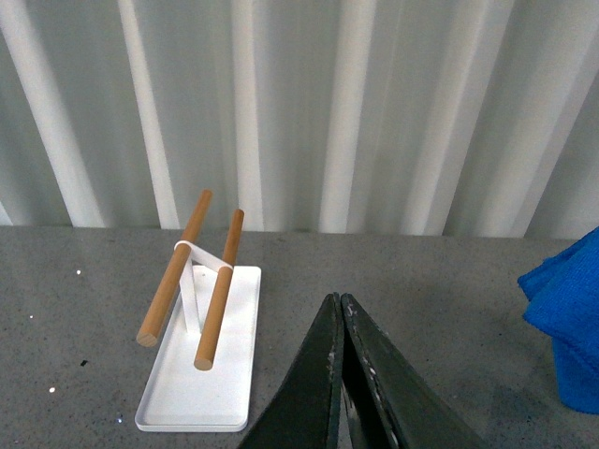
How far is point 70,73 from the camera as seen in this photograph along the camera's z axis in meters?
0.539

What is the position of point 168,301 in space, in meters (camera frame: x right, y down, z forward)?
(-0.114, 0.062, 0.326)

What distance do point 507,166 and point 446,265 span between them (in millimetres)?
201

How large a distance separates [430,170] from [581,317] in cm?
39.2

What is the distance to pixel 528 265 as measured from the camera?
0.629 meters

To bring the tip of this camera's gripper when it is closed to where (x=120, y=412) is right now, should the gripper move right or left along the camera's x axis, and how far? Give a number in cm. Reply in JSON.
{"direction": "left", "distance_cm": 18.8}

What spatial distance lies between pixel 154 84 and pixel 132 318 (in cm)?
32.2

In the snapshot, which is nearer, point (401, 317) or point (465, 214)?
point (401, 317)

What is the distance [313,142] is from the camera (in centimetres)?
62.7

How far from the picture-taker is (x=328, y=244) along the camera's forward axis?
2.160 feet

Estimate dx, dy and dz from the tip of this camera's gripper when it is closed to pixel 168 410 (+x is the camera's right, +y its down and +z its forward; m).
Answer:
(-0.142, 0.161, 0.274)

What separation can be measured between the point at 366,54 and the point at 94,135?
0.441 metres

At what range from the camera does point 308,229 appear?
0.717 meters

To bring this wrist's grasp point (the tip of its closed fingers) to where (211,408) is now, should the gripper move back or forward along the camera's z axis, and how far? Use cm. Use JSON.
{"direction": "forward", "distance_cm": 27.8}

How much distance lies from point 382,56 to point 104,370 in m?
0.538

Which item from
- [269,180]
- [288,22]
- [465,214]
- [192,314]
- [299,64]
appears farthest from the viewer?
[465,214]

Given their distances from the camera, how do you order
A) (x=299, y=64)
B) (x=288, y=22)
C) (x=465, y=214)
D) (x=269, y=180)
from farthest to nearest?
1. (x=465, y=214)
2. (x=269, y=180)
3. (x=299, y=64)
4. (x=288, y=22)

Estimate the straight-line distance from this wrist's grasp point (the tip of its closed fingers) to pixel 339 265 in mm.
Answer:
508

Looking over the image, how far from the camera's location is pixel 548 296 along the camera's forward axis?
0.929ft

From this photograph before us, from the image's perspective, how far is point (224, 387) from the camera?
0.400m

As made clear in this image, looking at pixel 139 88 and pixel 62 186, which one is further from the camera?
pixel 62 186

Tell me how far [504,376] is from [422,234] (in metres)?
0.309

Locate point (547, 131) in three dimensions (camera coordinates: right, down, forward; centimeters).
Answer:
(38.1, -15.3, 57.0)

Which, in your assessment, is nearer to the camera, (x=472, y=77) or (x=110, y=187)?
(x=472, y=77)

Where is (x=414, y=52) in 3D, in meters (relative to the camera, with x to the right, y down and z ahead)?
(0.169, -0.262, 0.546)

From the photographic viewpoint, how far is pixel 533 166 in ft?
1.992

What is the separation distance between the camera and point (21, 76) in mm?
523
